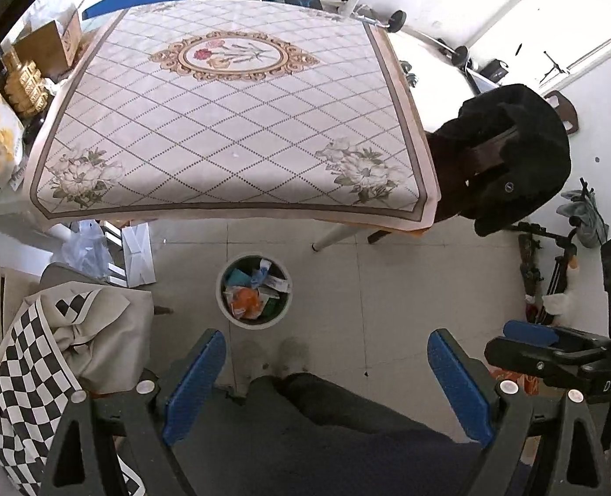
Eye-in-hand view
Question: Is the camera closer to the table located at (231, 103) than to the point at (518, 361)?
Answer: no

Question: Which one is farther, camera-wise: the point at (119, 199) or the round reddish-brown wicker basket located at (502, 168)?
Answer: round reddish-brown wicker basket not found

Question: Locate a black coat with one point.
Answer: (511, 155)

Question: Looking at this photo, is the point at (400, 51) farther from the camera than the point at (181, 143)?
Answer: yes

